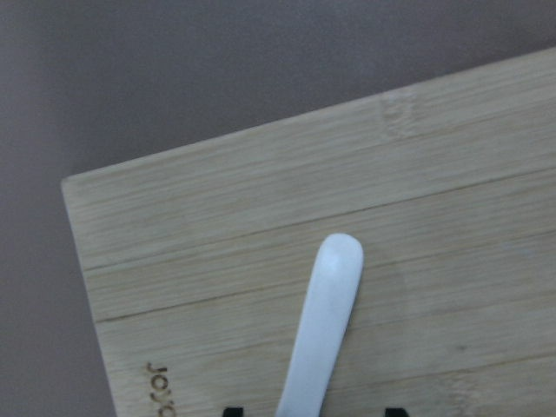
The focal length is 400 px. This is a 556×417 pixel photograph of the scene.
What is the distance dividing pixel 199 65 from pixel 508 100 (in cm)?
12.5

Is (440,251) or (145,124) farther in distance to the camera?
(145,124)

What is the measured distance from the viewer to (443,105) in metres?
0.149

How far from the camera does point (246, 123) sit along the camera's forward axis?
17.4 centimetres

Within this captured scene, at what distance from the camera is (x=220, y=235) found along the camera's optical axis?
0.163 metres

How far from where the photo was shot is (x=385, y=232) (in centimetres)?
15.4

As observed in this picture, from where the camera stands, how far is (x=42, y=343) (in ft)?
0.635

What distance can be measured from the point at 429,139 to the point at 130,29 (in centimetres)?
13.8

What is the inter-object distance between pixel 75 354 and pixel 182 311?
0.219 feet

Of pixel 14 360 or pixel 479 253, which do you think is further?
pixel 14 360

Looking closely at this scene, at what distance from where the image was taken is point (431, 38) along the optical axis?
0.162 metres

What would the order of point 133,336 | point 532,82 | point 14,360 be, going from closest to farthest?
point 532,82 → point 133,336 → point 14,360

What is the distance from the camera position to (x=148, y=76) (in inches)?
7.09

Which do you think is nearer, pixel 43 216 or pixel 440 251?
pixel 440 251

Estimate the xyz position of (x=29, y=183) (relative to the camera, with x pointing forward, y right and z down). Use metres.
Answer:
(0.191, -0.119, -0.011)

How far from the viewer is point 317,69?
0.169 metres

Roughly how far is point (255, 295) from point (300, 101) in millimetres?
83

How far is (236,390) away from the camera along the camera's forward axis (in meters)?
0.165

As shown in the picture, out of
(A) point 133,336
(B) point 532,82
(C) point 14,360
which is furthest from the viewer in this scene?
(C) point 14,360

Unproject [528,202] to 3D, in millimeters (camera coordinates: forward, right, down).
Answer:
(146, 91, -2)

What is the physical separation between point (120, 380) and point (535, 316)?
6.62 inches

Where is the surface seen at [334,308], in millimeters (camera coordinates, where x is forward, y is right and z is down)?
(150, 20, 38)

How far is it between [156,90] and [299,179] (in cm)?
7.8
